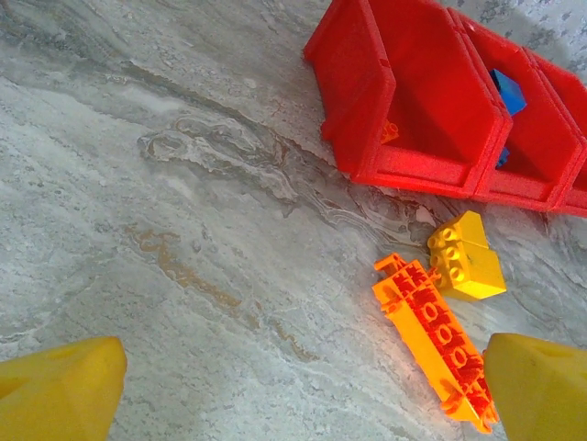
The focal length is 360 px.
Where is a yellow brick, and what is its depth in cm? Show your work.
Location: (467, 258)
Edge pixels: (450, 221), (476, 299)
Size in pixels = √((476 - 450)² + (299 - 221)²) = 82 px
Actual size ≈ 6.1 cm
Distance from the camera = focal length × actual size / size in pixels = 360 × 6.1 / 82 = 26.8 cm
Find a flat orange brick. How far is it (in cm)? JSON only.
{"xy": [436, 353], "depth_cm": 21.4}
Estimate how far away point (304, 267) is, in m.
0.225
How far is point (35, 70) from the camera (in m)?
0.201
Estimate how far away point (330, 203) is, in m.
0.261
